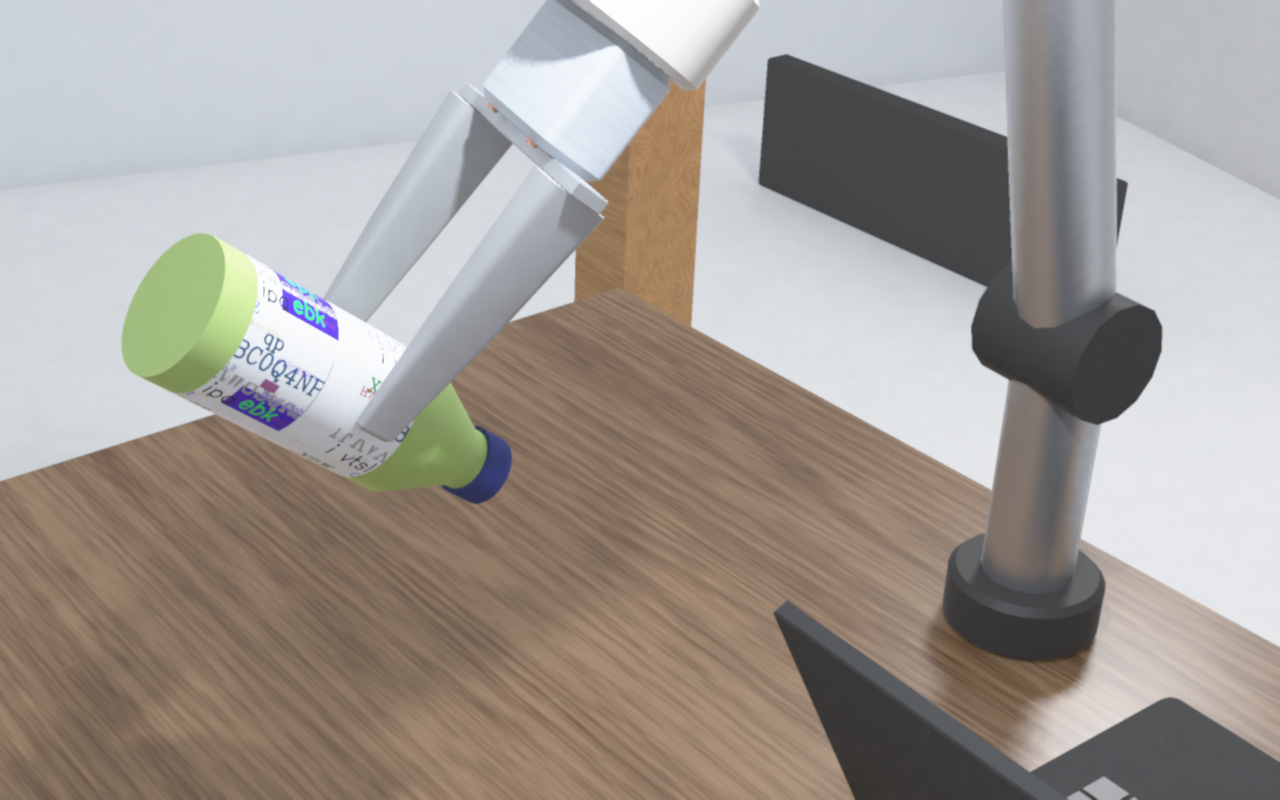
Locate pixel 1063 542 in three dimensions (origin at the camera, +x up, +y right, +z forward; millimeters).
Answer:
(-78, 232, 1001)

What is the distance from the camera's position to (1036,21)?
0.839m

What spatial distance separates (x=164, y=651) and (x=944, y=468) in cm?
51.2

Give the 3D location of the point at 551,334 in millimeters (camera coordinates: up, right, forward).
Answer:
(48, -65, 1354)

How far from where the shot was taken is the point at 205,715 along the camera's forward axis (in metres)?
0.947

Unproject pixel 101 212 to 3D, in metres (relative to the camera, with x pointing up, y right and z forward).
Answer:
(0.379, -1.087, 3.697)

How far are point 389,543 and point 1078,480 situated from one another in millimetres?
404

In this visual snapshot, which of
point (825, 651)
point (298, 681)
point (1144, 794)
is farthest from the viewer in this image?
point (298, 681)

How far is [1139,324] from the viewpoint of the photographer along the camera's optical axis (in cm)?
93.8

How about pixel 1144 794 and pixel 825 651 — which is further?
pixel 1144 794

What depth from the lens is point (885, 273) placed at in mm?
3585

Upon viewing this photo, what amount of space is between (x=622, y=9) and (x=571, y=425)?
1.983 feet

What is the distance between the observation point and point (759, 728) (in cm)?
95.6

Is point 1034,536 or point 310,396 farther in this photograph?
point 1034,536

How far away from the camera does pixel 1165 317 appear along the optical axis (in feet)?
11.341

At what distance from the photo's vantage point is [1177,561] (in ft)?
8.880

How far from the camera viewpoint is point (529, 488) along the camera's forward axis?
1.159m

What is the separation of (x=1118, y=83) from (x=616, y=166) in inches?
100.89

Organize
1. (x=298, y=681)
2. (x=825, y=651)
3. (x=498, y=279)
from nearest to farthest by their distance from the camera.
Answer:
(x=498, y=279) < (x=825, y=651) < (x=298, y=681)

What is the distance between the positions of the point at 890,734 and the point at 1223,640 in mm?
400

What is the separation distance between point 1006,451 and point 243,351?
486 mm

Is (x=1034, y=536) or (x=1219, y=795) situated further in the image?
(x=1034, y=536)

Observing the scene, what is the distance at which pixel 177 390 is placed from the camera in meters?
0.652
